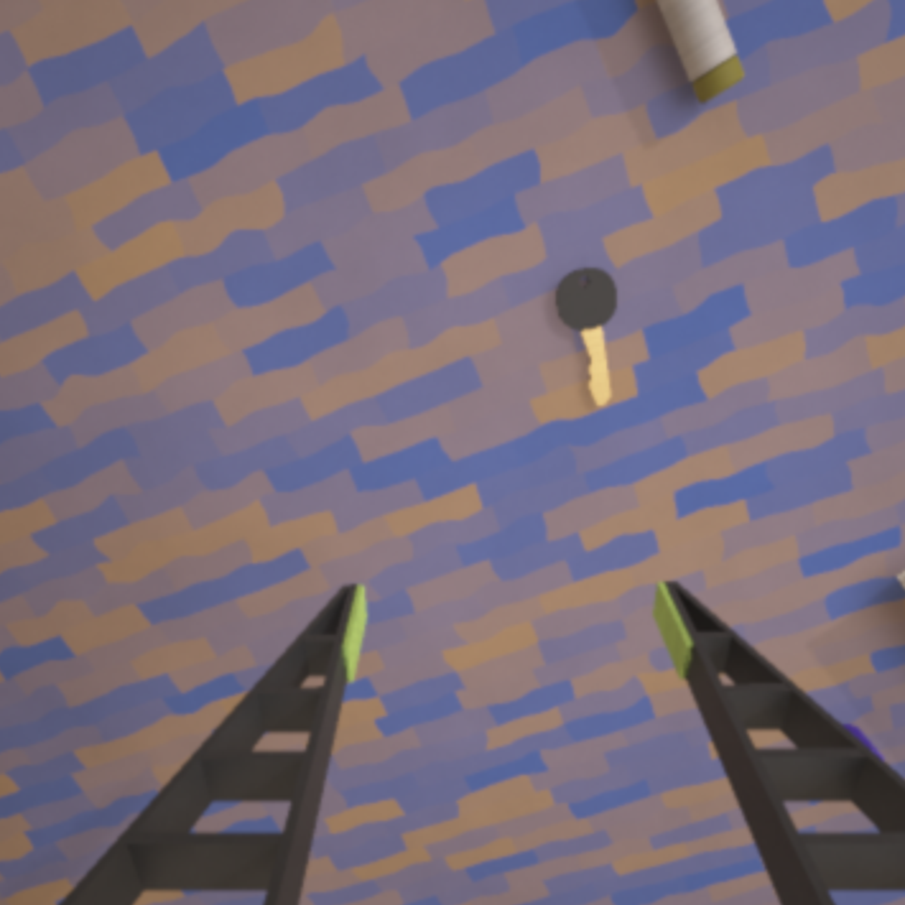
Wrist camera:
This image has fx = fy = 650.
Between the key and pixel (x=54, y=783), which sits closer to the tool tip? Should be the key.
how far is pixel (x=600, y=766) away from the gripper tips Looks like 0.237 m.
